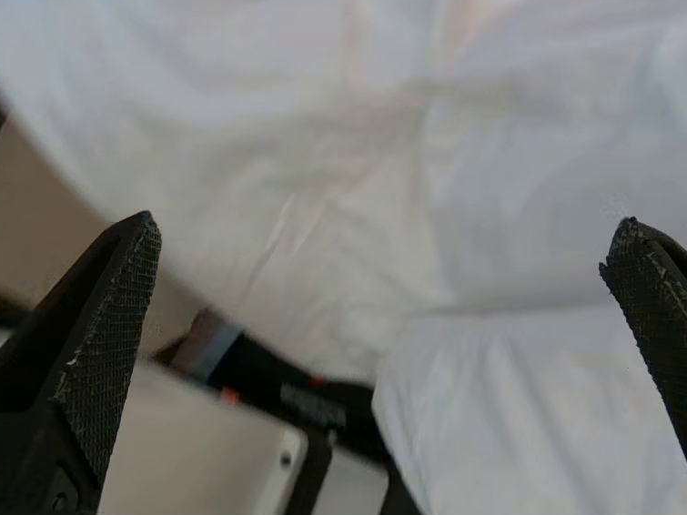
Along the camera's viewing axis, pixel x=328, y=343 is 49.8 cm out.
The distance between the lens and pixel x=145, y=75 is 38.0 cm.
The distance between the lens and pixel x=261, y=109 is 34.2 cm.
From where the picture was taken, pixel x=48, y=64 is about 41.4 cm away.
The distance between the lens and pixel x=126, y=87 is 38.5 cm.
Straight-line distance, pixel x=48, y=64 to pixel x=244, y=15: 15.8 cm.
